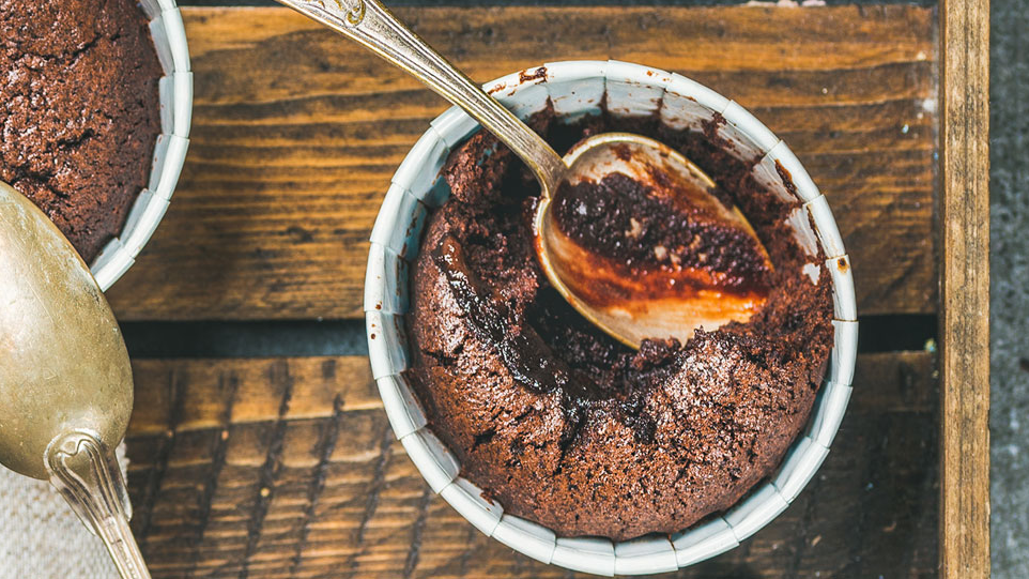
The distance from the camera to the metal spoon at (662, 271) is 0.210 m.
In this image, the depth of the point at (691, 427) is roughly 0.198 m.
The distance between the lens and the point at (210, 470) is 0.224 m.
